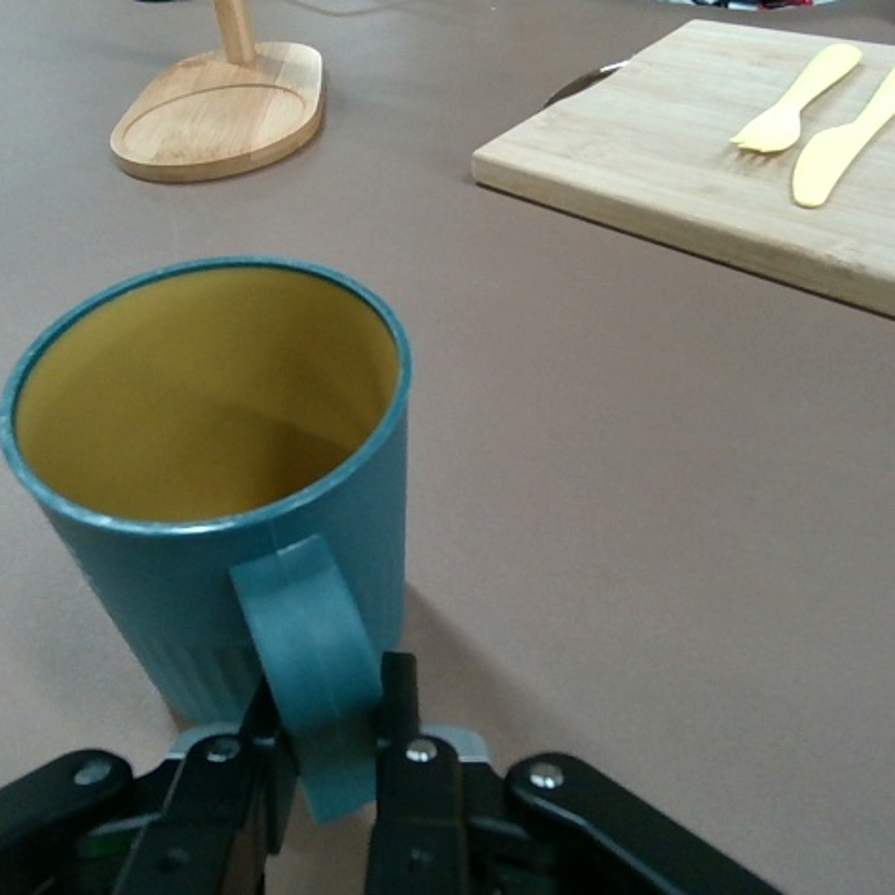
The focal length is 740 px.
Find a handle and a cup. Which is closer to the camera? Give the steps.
Handle: pixel (833, 59), depth ≈ 40.2 cm
Cup: pixel (204, 420), depth ≈ 19.0 cm
Depths: 19.0 < 40.2
Answer: cup
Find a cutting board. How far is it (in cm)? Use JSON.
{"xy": [635, 154], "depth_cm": 36.8}
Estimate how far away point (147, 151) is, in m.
0.454
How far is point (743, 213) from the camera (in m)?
0.319
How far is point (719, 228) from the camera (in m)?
0.316
